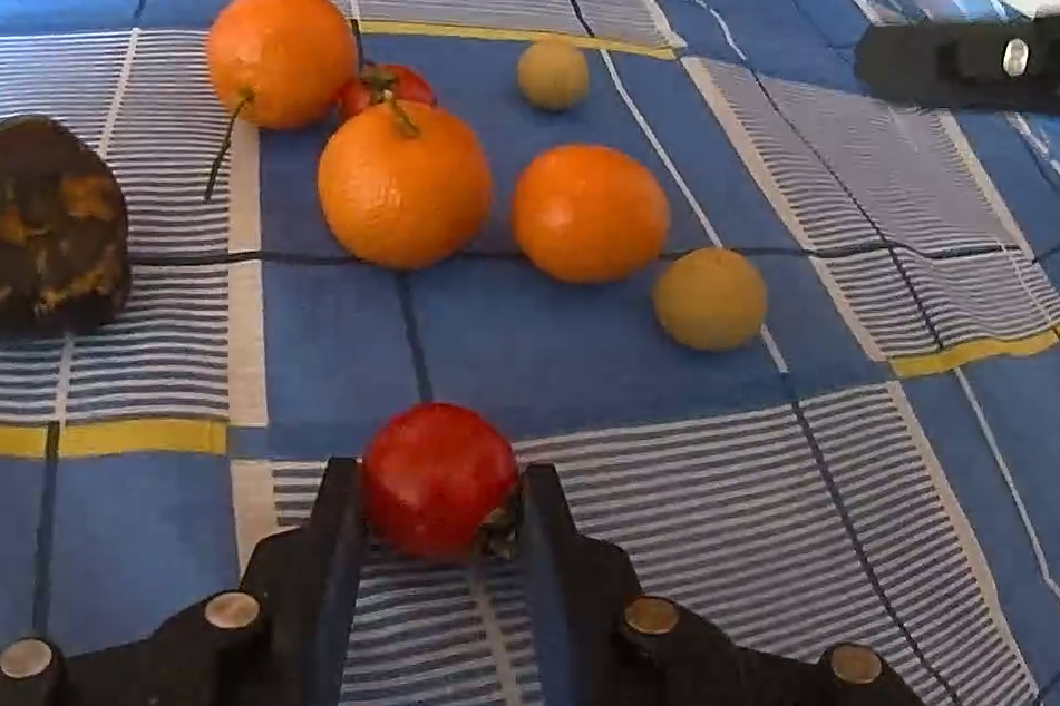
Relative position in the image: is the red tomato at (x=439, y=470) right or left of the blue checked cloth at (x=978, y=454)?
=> left
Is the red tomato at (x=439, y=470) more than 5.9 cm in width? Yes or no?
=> No
